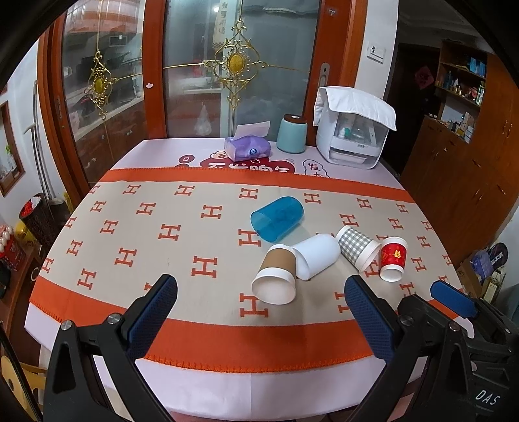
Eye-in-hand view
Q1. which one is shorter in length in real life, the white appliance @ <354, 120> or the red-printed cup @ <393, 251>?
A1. red-printed cup

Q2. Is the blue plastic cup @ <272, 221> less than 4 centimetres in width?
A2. no

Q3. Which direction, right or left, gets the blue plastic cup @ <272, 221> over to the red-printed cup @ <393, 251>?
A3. right

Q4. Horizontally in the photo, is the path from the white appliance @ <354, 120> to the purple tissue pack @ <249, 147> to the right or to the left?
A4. left

